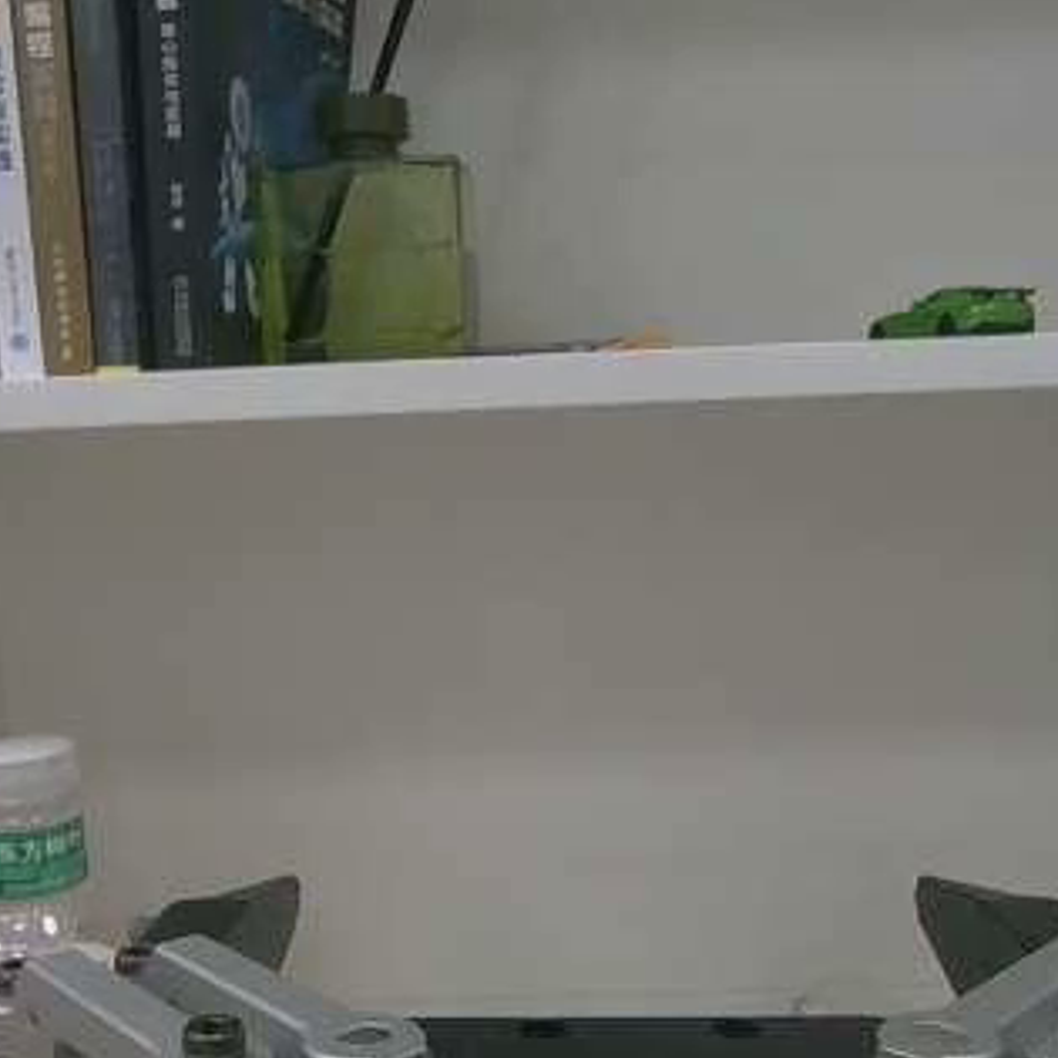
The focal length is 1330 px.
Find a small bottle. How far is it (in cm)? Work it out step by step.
Pixel: (361, 246)
Edge pixels: (261, 234), (462, 221)
Size in pixels = sqrt((462 - 261)^2 + (234 - 221)^2) = 201 px
Actual size ≈ 8.7 cm
Depth = focal length * actual size / size in pixels = 1330 * 8.7 / 201 = 57.6 cm
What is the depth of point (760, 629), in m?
0.713
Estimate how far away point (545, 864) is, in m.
0.735
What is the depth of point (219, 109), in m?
0.521
